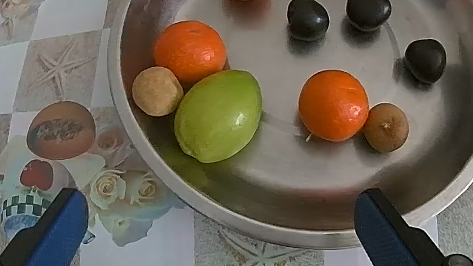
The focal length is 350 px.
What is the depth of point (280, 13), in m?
0.218
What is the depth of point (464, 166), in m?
0.133
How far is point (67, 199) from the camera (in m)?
0.097
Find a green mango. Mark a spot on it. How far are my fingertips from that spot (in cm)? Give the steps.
Where the fingertips would meet: pixel (221, 191), depth ≈ 12.9 cm
Green mango: pixel (218, 117), depth ≈ 15.8 cm
Ahead = object depth − fingertip depth = 15.8 − 12.9 = 2.9 cm
Right of the fingertips ≈ -0.1 cm
Down from the fingertips ≈ -2.7 cm
Straight-line distance = √(ahead² + right² + down²) = √(2.9² + (-0.1)² + (-2.7)²) = 4.0 cm
